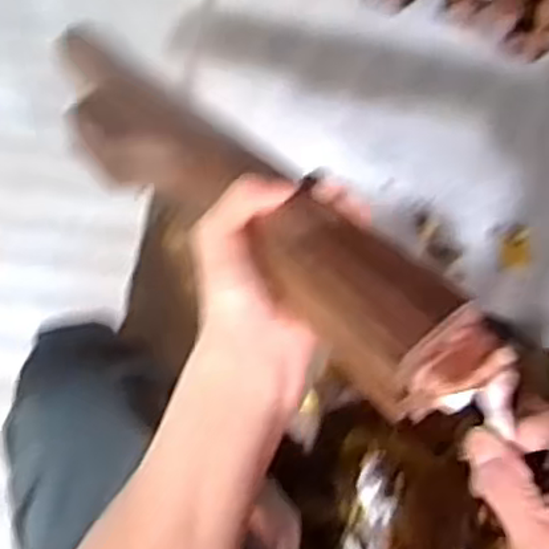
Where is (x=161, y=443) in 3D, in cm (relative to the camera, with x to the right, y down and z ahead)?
(-6.4, 9.4, 46.7)

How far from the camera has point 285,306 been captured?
46.1cm

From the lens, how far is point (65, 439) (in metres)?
0.494

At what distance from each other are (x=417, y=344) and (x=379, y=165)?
53.6cm

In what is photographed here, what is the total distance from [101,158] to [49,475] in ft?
0.741

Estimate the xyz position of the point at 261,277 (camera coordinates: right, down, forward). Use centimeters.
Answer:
(-0.7, 0.1, 46.5)

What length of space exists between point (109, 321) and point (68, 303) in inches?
10.98

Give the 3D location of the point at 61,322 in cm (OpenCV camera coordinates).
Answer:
(-15.0, 3.3, 58.1)

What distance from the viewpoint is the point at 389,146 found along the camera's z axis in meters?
0.885

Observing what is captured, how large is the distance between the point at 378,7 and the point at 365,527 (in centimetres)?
59.0

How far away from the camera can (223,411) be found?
46.0cm

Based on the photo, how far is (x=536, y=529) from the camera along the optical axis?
41.1 cm

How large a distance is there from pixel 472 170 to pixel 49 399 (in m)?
0.542

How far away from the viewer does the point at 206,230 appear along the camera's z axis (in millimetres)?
476

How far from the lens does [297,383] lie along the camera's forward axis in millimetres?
461

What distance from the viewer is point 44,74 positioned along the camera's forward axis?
37.50 inches

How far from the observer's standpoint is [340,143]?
0.901 m
